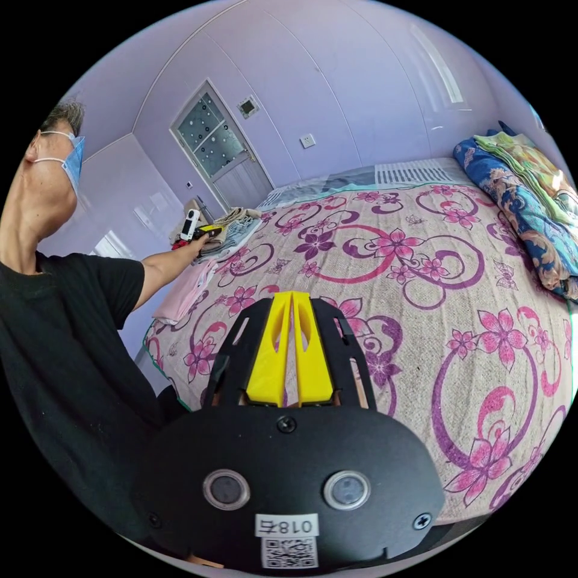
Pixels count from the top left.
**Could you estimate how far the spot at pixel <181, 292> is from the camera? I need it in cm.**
Estimated at 69.2 centimetres.

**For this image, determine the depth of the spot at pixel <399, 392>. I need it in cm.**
About 20.3 centimetres from the camera.

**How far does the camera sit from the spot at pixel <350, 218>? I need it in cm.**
I'd estimate 56.8 centimetres.

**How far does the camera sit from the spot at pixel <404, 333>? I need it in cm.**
Close to 25.9 centimetres.

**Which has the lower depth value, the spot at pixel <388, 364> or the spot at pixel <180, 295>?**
That would be the spot at pixel <388, 364>.

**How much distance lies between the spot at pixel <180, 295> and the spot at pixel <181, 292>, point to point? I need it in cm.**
It comes to 1.9 centimetres.

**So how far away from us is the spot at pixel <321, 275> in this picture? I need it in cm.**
Close to 44.4 centimetres.

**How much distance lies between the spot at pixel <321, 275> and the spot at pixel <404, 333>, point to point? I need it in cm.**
Somewhere around 25.2 centimetres.

